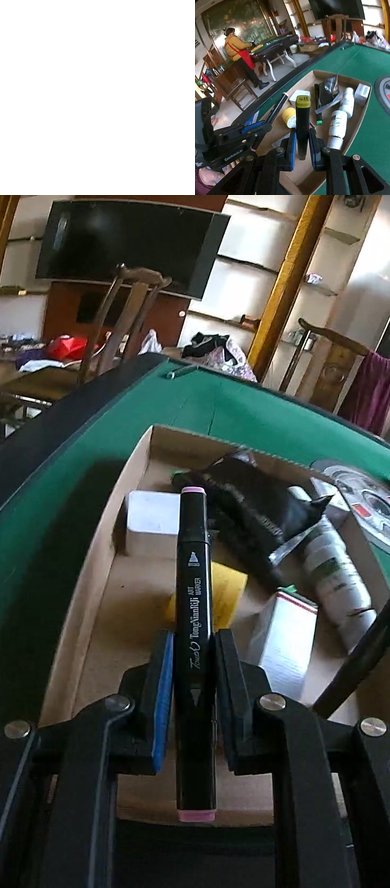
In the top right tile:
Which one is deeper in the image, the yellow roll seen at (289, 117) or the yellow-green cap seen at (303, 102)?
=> yellow roll
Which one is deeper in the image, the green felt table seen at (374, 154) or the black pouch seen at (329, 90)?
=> black pouch
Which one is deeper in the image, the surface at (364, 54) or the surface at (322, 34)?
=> surface at (322, 34)
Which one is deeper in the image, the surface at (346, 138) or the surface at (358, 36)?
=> surface at (358, 36)
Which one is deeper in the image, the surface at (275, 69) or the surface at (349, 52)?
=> surface at (275, 69)
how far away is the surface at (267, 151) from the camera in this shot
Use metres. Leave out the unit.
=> 0.198
